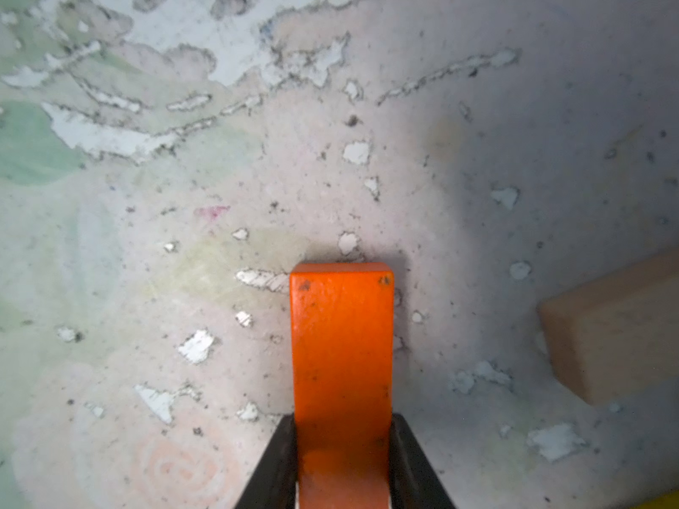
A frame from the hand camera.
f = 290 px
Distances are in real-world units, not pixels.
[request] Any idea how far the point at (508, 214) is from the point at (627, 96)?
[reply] approx 4.6 centimeters
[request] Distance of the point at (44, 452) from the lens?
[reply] Approximately 9.5 centimeters.
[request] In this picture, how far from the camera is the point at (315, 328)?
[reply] 7.7 centimeters.
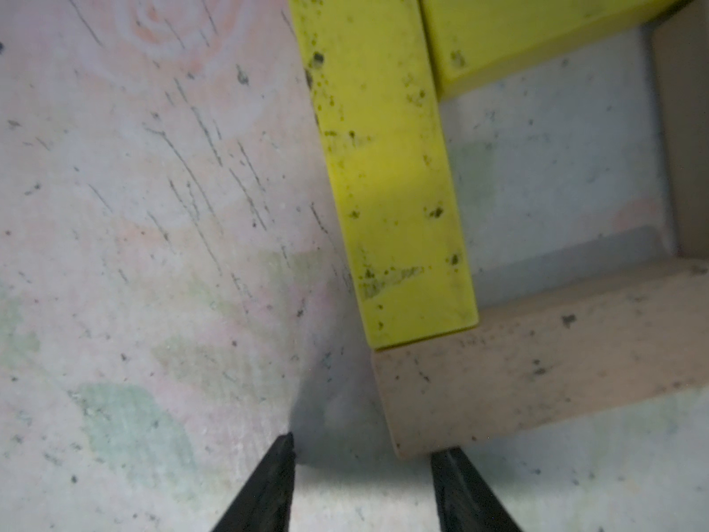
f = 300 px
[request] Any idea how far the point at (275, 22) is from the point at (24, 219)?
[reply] approx 9.9 centimeters
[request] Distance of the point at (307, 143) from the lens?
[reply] Approximately 9.0 centimeters.
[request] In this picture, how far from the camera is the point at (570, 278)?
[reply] 8.7 centimeters.
